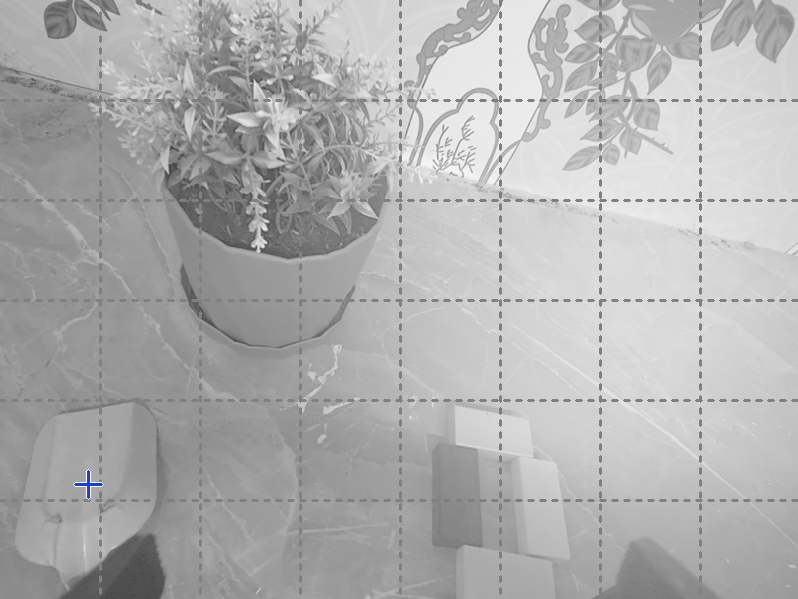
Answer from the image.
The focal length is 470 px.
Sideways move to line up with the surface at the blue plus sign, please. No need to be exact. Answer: 6 inches left
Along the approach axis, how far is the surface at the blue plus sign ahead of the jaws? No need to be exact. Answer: about 5 inches
